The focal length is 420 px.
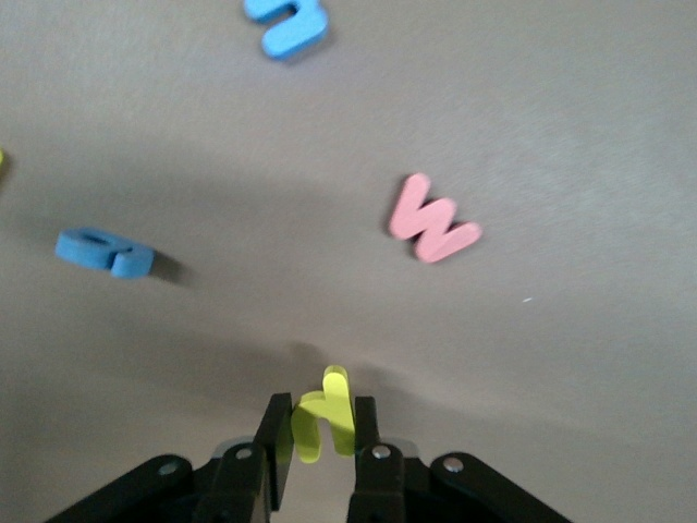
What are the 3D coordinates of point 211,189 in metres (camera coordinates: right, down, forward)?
(-0.055, -0.030, 0.168)

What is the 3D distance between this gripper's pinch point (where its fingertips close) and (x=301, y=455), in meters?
0.016

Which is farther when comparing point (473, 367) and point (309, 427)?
point (473, 367)

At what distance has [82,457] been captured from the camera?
0.188 metres

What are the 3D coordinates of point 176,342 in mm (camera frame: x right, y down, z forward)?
(-74, 34, 179)

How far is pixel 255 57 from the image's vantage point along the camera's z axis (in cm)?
15.9

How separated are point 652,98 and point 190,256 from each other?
0.193 m

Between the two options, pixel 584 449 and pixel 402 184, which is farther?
pixel 584 449

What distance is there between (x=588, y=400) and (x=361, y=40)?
7.01 inches

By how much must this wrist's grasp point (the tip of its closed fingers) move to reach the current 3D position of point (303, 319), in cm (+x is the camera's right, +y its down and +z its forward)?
(-0.9, -3.6, 1.3)

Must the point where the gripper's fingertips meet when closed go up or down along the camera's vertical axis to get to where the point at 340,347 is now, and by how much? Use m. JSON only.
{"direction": "up", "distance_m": 0.024}

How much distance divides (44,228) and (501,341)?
0.195 metres

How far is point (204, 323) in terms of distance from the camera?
0.177 m

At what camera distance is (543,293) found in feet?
0.576

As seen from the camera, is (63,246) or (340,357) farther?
(340,357)

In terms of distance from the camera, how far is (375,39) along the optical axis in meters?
0.158

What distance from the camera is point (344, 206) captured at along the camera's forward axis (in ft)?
0.554

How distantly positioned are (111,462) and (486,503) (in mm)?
172

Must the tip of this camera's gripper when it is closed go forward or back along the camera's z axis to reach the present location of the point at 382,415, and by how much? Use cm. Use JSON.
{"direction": "forward", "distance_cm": 2.1}

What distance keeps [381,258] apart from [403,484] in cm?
9.0

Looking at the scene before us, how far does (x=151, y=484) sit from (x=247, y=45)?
0.486 ft

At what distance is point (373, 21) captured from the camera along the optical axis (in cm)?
15.7

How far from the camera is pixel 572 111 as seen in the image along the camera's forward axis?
163mm

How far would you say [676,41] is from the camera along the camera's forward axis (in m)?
0.158

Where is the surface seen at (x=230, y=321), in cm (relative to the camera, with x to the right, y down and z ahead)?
(-5.1, 2.5, 17.7)
